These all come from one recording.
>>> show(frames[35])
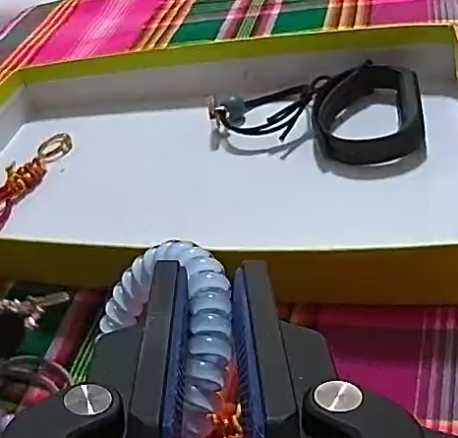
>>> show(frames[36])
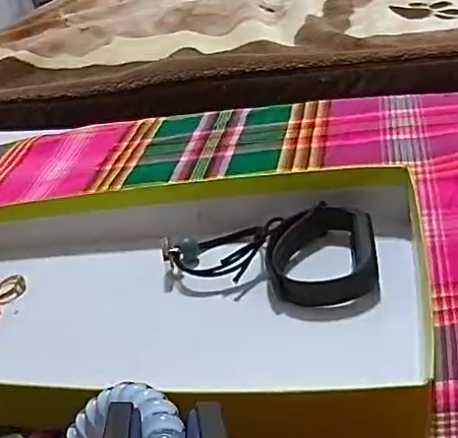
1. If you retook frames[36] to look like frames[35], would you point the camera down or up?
down
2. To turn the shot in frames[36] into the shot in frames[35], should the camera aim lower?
yes
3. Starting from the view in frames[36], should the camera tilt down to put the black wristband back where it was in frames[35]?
yes
